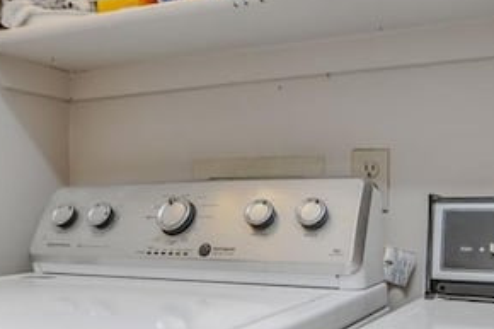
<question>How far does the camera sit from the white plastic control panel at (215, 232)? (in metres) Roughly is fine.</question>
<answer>Roughly 1.56 metres.</answer>
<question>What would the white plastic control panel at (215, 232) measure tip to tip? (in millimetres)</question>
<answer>Maybe 669 millimetres.</answer>
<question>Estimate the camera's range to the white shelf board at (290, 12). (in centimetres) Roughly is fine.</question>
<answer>150 centimetres.</answer>
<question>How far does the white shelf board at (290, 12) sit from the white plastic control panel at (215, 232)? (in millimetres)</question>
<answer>That's roughly 446 millimetres.</answer>
